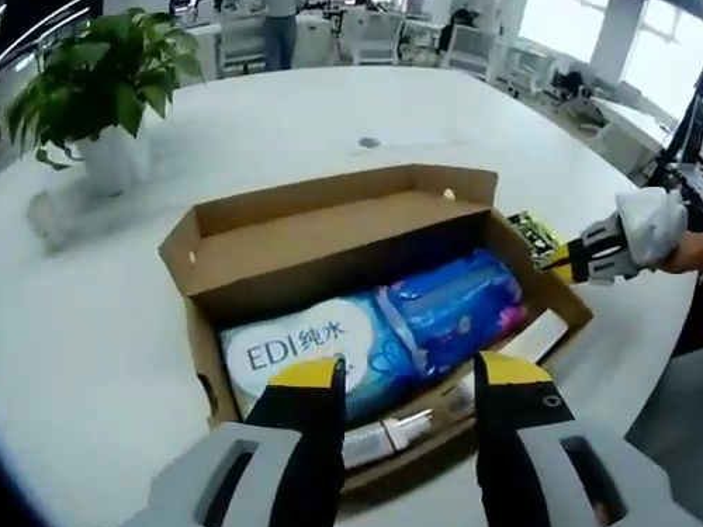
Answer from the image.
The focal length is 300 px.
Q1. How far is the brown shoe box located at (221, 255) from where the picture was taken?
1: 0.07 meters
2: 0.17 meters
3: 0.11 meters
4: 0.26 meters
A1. 4

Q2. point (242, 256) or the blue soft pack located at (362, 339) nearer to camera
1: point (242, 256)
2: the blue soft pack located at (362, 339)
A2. 2

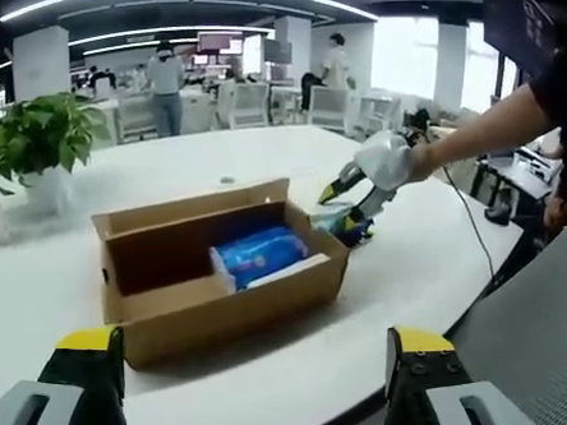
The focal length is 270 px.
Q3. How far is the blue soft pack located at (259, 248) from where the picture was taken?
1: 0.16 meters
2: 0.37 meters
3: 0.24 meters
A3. 2

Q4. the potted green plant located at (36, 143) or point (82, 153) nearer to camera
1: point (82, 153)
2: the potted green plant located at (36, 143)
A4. 2

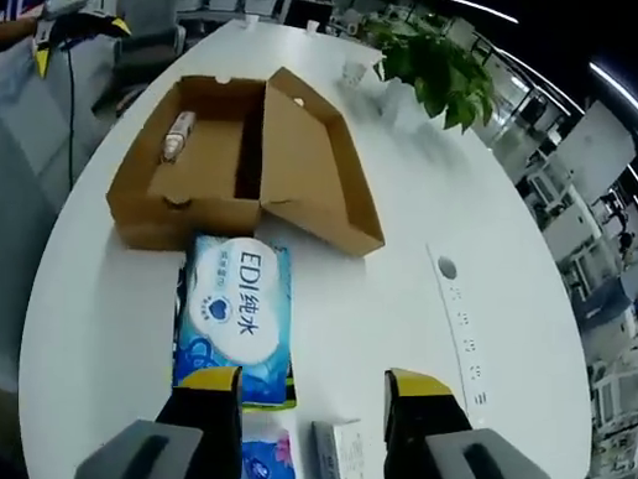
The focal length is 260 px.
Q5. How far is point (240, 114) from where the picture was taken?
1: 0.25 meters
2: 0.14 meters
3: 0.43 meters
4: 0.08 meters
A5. 3

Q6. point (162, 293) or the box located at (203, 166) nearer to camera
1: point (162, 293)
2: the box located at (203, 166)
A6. 1

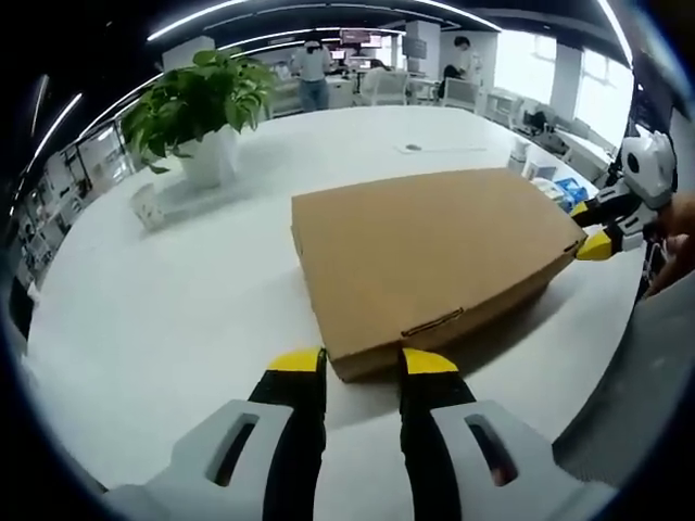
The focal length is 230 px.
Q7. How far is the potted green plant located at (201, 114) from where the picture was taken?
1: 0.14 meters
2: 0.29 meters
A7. 2

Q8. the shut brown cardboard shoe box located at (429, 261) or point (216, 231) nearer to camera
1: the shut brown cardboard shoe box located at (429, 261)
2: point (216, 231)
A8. 1

